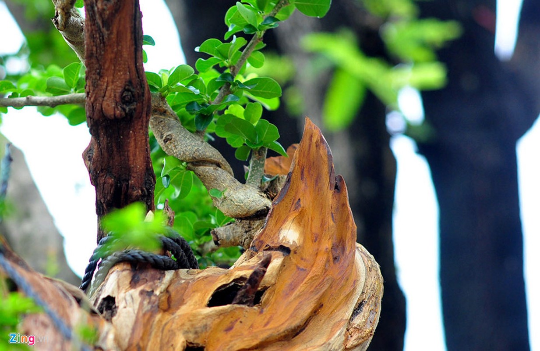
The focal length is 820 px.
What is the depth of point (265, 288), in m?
0.724
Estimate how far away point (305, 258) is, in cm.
74.8
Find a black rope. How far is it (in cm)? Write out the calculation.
Pixel: (139, 256)
Edge pixels: (86, 266), (191, 250)
Apparent size = √((191 - 86)² + (266 - 250)²) = 106 px
Physical size ≈ 9.4 cm
Distance = focal length · physical size / apparent size = 820 · 9.4 / 106 = 72.7 cm
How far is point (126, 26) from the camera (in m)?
0.685
